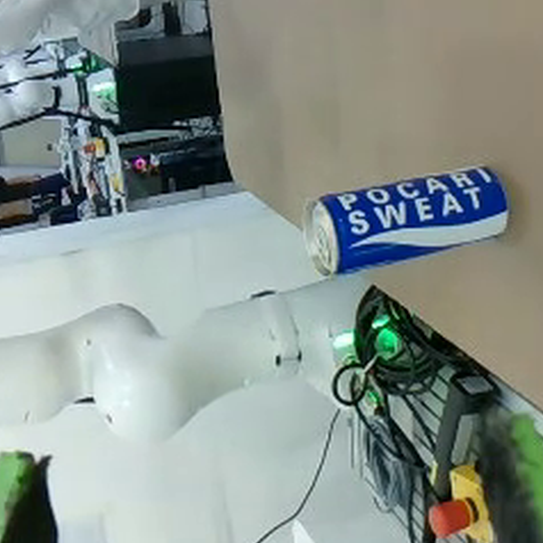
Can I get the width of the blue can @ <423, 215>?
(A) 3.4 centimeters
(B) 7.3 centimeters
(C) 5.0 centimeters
C
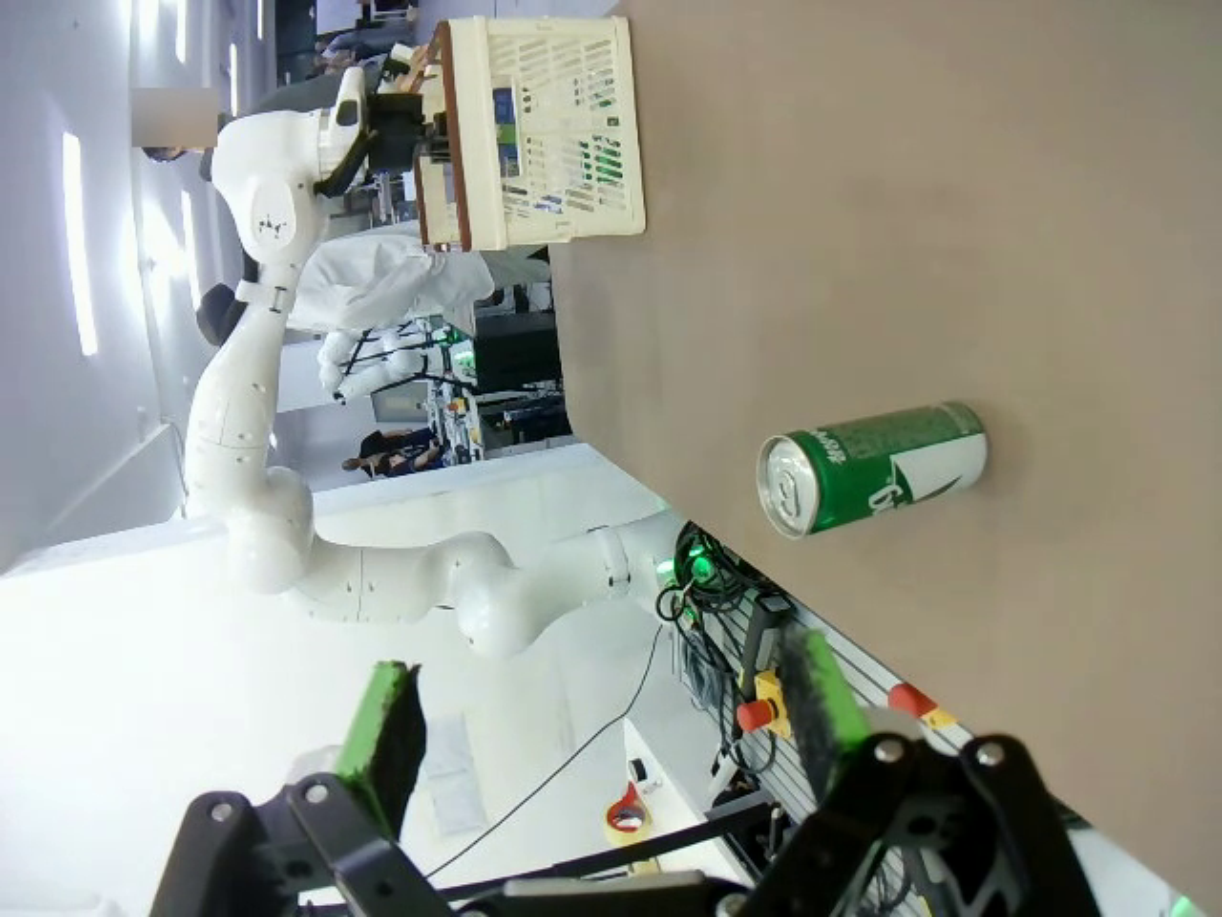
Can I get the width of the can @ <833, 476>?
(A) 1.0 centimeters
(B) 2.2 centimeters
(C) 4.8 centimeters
C
